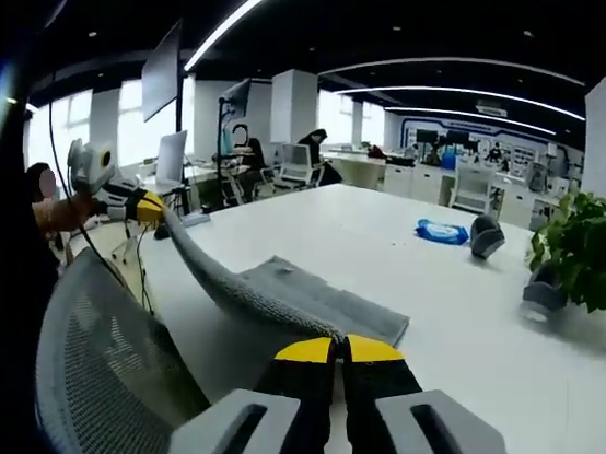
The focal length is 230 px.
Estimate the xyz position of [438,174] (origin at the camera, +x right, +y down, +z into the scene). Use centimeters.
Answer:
(159.4, -64.7, 237.7)

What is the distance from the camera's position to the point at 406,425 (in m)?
0.038

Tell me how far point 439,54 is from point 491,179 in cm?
260.4

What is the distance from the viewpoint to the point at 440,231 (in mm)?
651

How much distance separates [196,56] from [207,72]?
1.264m

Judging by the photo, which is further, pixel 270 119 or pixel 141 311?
pixel 270 119

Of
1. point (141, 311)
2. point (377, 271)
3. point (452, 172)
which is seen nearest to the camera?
point (141, 311)

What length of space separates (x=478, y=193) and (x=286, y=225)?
2512mm

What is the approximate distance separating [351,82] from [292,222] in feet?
18.982

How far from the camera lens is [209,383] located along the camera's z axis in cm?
24.5

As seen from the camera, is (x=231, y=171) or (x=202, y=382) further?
(x=231, y=171)

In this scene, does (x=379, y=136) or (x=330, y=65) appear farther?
(x=379, y=136)

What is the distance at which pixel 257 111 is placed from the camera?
4588mm

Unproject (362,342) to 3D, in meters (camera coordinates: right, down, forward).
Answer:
(0.026, 0.053, 0.094)

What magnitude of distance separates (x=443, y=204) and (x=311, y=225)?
8.194 feet

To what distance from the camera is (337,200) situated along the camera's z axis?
1075 millimetres

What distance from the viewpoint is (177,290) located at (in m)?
0.441

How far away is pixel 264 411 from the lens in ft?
0.172

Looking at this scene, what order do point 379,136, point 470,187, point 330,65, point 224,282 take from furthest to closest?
1. point 379,136
2. point 330,65
3. point 470,187
4. point 224,282

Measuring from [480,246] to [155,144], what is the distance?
4.734m

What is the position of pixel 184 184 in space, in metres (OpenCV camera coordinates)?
(-0.554, -0.196, 0.959)

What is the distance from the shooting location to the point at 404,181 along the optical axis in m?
2.708

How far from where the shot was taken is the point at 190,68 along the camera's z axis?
11.001ft
